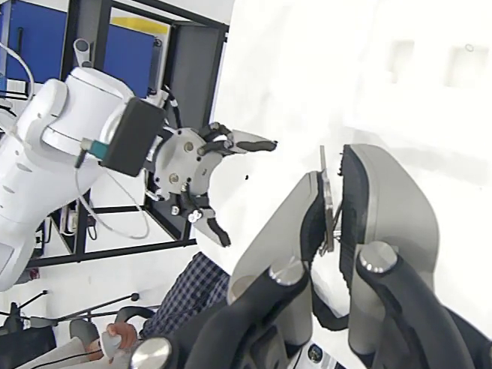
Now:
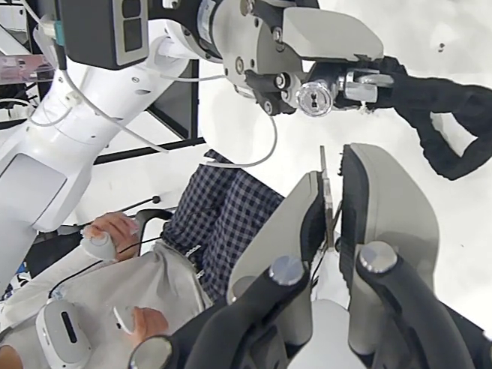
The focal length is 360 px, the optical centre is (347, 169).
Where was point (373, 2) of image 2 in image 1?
[339, 154]
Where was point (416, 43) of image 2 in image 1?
hidden
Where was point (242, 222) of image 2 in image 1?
hidden
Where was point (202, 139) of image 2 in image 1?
[193, 241]
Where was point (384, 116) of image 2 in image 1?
hidden
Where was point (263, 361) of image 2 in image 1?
on the gripper
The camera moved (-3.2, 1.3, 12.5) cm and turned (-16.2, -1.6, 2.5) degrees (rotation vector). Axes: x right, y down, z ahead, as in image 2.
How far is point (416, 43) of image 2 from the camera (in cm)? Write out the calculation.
Match in image 1: hidden, so can't triangulate
Depth ~ 39.6 cm
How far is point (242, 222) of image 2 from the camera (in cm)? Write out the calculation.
Match in image 1: hidden, so can't triangulate
Depth ~ 84.4 cm
